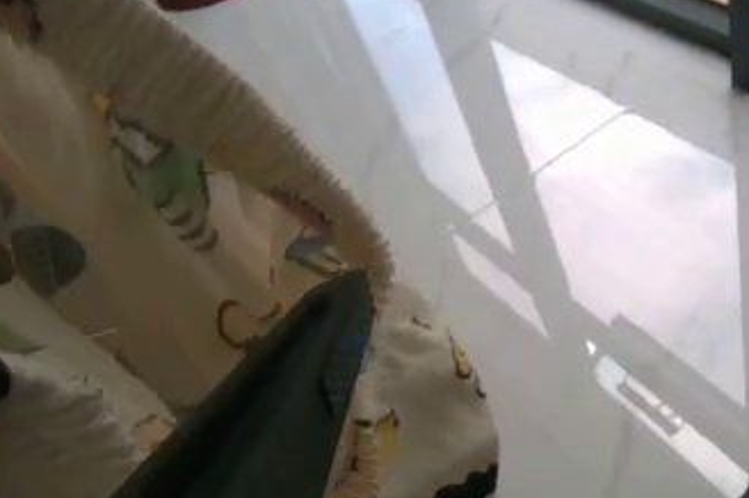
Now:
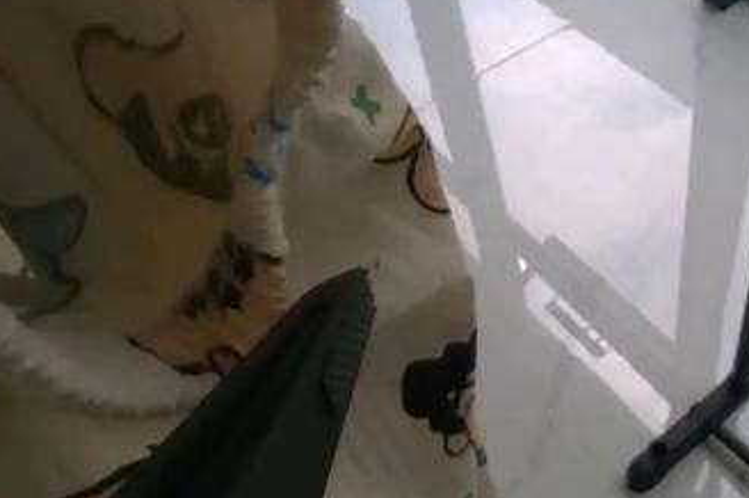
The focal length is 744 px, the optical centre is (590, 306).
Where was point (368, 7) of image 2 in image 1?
[425, 125]
